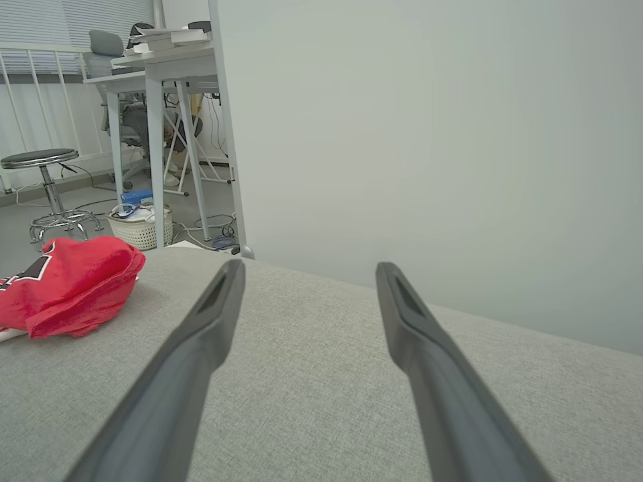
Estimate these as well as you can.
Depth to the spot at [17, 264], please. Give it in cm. 139.6
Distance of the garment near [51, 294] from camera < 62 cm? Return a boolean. true
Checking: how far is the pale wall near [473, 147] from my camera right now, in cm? 53.7
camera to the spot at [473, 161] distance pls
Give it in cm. 54.5
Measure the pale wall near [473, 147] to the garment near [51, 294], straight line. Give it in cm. 61.6
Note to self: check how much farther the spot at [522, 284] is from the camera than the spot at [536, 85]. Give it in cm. 11.3
